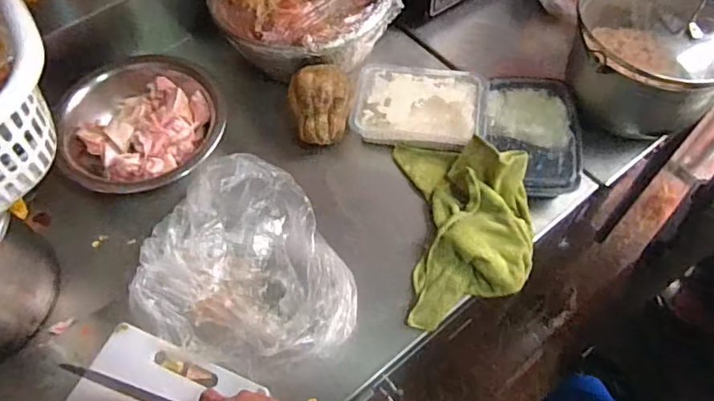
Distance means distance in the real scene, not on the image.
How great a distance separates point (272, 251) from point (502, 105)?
16.19 inches

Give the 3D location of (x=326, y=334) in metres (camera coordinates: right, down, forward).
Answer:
(-0.036, 0.159, 0.624)

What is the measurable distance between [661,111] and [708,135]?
97.2 centimetres

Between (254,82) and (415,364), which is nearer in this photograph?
(254,82)

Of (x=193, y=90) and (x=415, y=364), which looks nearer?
(x=193, y=90)

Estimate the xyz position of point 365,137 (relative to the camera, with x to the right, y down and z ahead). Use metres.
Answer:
(0.013, -0.096, 0.795)

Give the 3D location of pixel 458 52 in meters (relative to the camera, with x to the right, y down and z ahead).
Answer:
(0.180, -0.262, 0.928)

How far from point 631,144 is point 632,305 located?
638 millimetres

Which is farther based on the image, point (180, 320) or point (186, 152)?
point (186, 152)

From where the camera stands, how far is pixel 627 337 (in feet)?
4.253

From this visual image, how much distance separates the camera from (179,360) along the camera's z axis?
2.068 ft

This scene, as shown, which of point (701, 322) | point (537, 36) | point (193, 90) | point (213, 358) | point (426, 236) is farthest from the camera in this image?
point (701, 322)

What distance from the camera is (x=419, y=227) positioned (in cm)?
73.3

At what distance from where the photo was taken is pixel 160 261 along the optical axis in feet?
2.209

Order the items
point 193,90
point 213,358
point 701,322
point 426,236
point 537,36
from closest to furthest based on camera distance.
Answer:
point 213,358
point 426,236
point 193,90
point 537,36
point 701,322

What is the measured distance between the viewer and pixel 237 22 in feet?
2.631

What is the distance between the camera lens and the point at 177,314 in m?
0.658

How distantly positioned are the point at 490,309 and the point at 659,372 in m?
0.434

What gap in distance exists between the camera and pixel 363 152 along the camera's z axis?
2.659 ft

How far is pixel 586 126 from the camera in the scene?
0.817 metres

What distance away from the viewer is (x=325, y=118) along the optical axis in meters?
0.764

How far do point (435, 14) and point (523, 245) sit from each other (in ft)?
1.490

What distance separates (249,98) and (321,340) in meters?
0.490
